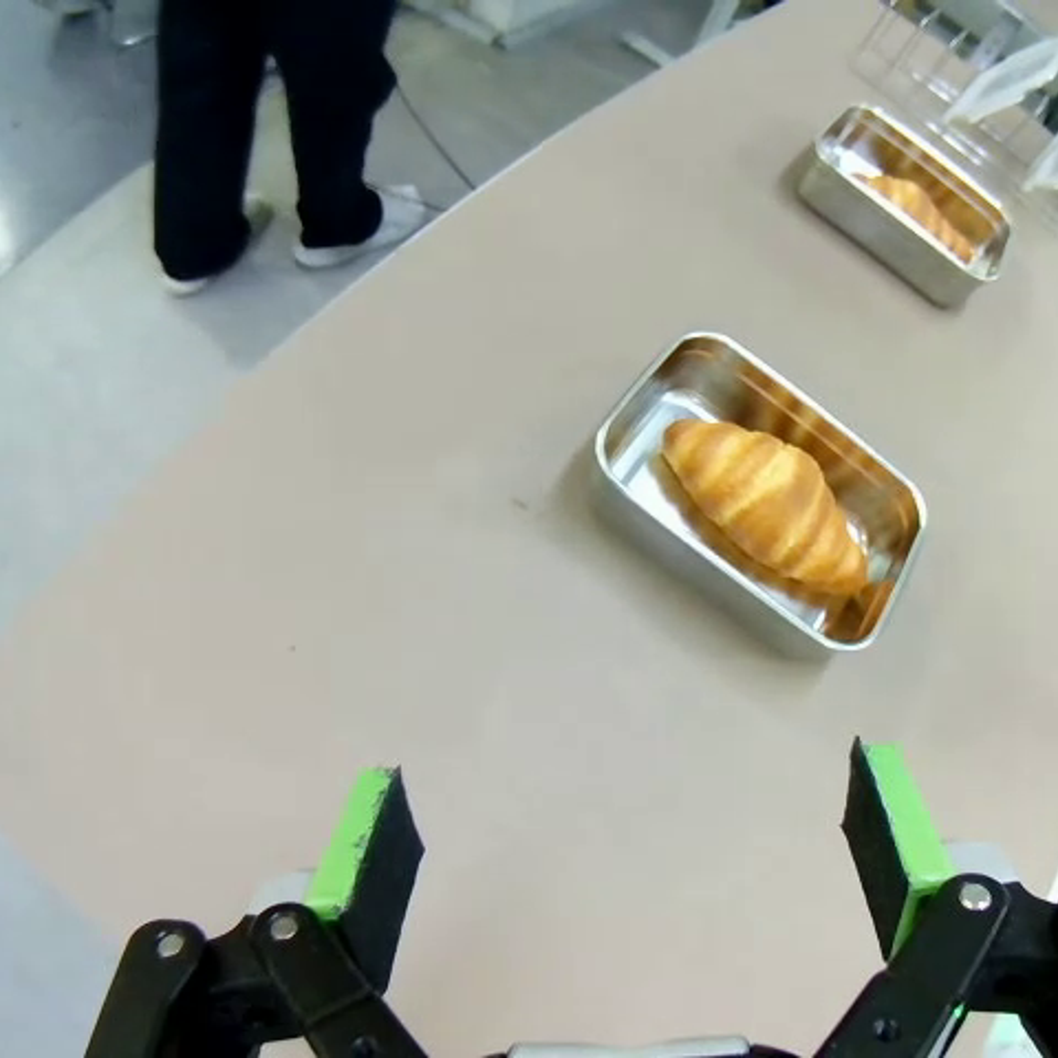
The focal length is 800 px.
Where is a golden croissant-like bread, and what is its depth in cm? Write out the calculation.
Location: (761, 490)
Edge pixels: (692, 421), (858, 587)
Size in the image = √((858 − 692)² + (587 − 421)²) = 235 px
Physical size ≈ 13.8 cm
Distance = focal length × physical size / size in the image = 800 × 13.8 / 235 = 47.0 cm
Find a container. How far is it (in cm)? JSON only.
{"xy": [708, 375], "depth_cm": 46.6}
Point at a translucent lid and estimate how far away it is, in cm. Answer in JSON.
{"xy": [1032, 67], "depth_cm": 63.1}
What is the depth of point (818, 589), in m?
0.453
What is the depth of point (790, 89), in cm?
67.4
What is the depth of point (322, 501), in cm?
40.7
